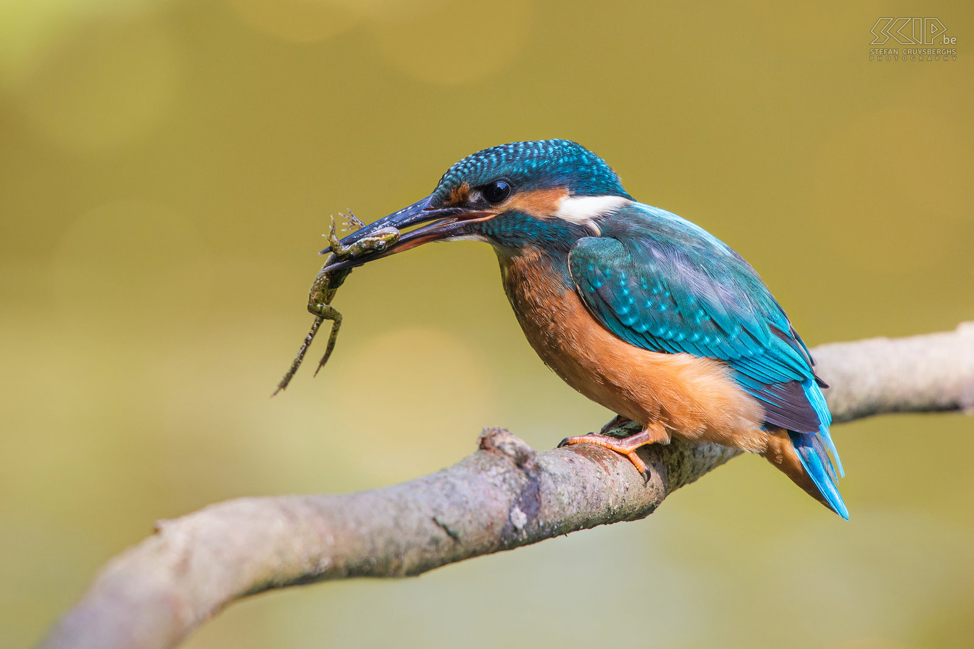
the kingfisher depth (from camera):
28.2 cm
